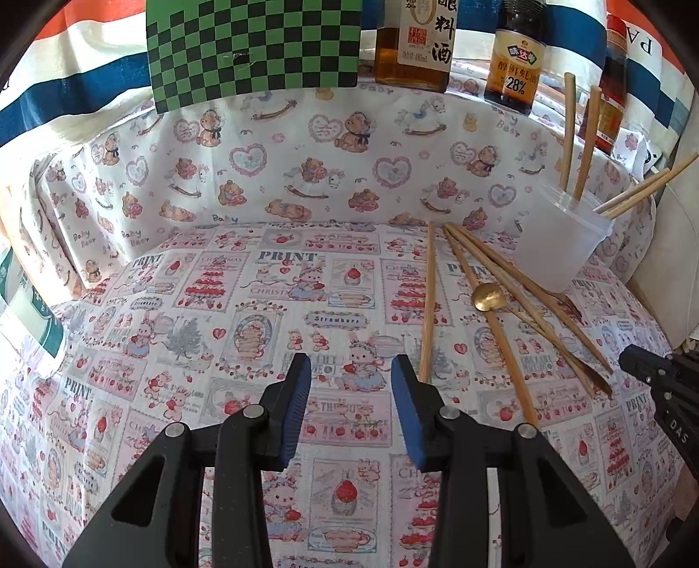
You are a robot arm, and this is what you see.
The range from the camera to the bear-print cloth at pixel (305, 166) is 22.2 cm.
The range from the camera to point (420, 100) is 18.1 cm.
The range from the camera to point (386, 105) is 18.5 cm.
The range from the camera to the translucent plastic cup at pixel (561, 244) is 18.9 cm.
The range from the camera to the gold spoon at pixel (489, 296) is 20.0 cm.
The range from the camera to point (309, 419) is 14.3 cm.
